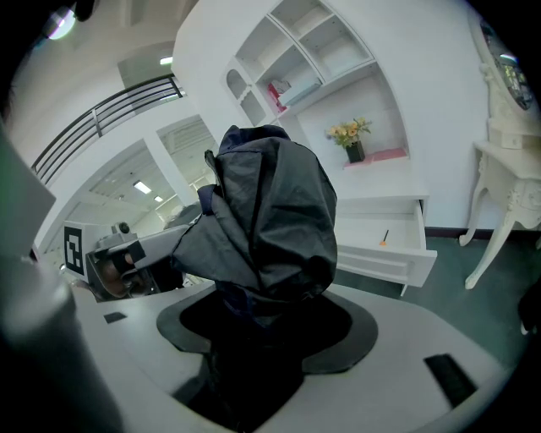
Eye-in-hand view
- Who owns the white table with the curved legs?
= Can't tell from the photo
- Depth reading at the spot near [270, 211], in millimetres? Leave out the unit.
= 67
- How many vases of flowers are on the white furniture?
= There is one vase of flowers.
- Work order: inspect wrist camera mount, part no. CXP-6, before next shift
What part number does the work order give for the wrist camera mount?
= CXP-6
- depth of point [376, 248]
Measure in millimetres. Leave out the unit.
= 277
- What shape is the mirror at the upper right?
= Oval, or rounded
